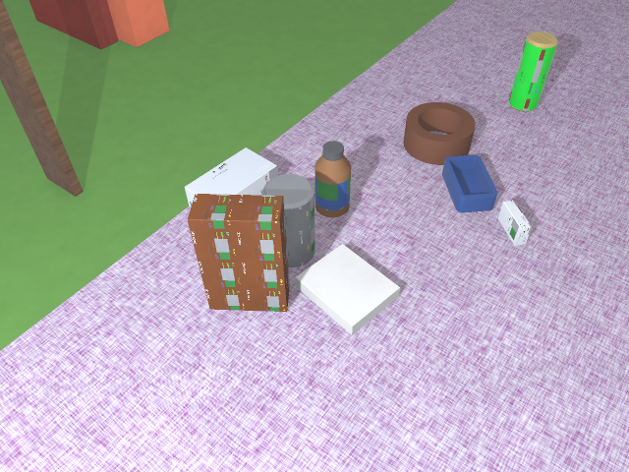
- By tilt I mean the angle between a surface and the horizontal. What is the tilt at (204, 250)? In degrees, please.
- 90°
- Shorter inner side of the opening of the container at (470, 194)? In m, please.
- 0.046 meters
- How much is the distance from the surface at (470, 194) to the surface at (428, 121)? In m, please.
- 0.179 meters
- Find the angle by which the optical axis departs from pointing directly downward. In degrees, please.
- 44°
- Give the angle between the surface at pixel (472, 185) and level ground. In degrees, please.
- 0°
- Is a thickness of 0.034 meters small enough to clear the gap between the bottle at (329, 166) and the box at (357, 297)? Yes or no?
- Yes
